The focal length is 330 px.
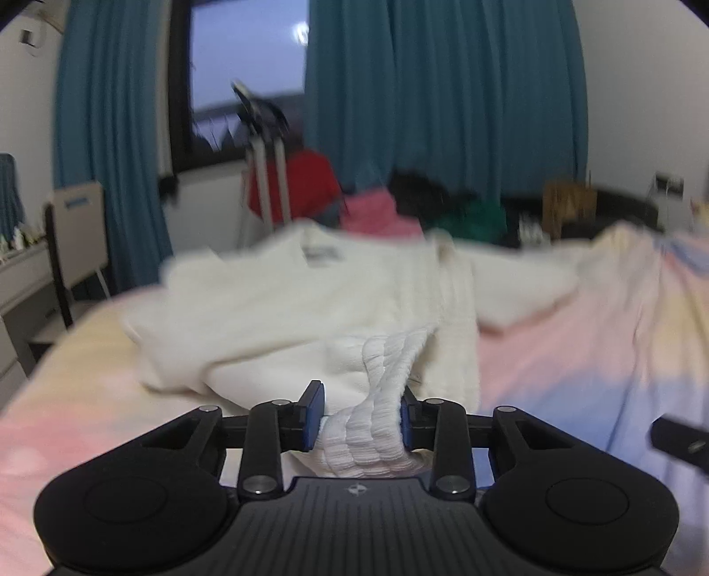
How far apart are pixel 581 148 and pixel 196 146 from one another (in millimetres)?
2138

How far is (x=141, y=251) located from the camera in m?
1.517

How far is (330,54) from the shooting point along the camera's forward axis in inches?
49.06

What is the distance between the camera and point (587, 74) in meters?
1.198

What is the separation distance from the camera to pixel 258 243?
167.4 centimetres

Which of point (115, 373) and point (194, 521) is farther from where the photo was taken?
point (115, 373)

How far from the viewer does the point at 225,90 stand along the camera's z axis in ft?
4.595

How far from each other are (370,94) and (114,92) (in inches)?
52.38

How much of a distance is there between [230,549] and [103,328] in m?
0.547

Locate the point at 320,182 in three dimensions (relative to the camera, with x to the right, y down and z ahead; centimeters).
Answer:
(-13.2, -48.5, 125.0)

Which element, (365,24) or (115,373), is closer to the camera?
(115,373)

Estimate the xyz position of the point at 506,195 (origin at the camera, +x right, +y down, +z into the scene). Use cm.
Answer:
(81.2, -59.1, 158.6)

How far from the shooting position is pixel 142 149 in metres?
1.291

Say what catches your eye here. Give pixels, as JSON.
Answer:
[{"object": "rumpled cream-white garment", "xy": [284, 301]}]

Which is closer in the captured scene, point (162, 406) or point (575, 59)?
point (162, 406)

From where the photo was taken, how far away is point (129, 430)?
10.00 inches

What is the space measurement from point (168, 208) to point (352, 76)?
1155 millimetres

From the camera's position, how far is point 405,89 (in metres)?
1.362
